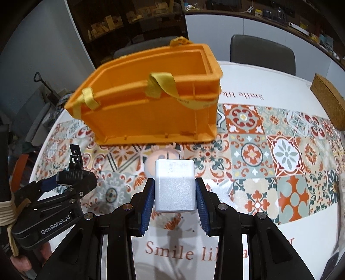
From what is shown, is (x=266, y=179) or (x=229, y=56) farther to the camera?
(x=229, y=56)

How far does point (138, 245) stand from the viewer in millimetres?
179

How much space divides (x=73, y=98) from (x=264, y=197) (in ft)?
1.383

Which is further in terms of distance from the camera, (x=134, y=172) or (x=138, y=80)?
(x=138, y=80)

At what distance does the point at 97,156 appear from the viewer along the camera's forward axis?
11.59 inches

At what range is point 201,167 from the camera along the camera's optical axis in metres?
0.239

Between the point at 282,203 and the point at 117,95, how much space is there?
33.4cm

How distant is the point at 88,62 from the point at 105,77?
141.9 cm

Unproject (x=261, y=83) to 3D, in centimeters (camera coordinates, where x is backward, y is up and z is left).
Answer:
(-35.2, 22.8, -30.7)

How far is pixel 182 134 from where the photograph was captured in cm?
26.4

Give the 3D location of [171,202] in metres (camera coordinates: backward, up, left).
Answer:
(-0.106, -0.045, 0.002)

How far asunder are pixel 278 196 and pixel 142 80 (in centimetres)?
42.1

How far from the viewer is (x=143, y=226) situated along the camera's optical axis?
71mm

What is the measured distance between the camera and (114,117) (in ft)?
0.725

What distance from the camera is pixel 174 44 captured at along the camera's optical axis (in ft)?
0.796

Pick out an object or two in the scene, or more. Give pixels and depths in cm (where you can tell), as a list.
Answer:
- cork board (330,103)
- white plug adapter (175,183): 11.1 cm
- tiled mat (280,151): 22.2 cm

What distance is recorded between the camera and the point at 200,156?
25.1cm

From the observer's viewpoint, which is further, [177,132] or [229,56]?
[229,56]
